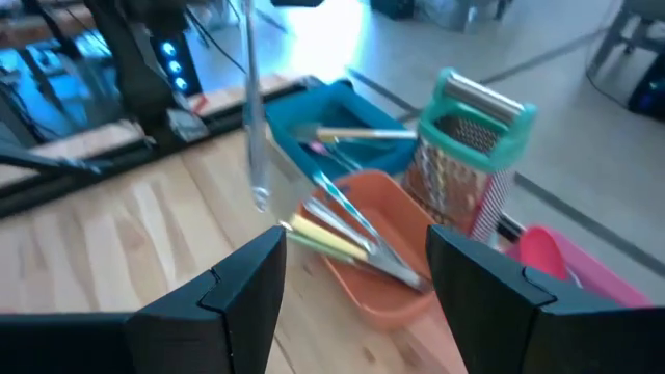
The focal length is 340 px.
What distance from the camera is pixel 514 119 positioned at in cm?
33.4

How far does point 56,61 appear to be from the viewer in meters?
2.296

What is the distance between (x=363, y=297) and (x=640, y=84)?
2.705 m

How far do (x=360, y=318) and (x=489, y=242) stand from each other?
0.213m

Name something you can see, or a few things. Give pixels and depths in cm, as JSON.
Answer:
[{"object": "wooden-handled utensil", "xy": [357, 132], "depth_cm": 62.5}]

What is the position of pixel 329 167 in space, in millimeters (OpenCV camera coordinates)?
(-2, -33, 631)

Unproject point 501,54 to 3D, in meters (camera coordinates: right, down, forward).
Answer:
(1.425, -1.095, 2.814)

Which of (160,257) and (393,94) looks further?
(393,94)

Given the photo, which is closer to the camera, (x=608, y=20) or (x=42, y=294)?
(x=42, y=294)

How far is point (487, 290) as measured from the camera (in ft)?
0.245

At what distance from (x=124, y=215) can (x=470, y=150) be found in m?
0.540

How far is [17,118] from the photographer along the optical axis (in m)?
1.276

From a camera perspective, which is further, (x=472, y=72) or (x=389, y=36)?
(x=389, y=36)

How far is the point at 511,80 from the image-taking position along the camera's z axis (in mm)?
2520

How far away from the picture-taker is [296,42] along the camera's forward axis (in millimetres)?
3085

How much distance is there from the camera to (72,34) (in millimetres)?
1265

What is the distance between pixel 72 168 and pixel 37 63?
2.320 meters

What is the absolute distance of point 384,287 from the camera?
458 millimetres
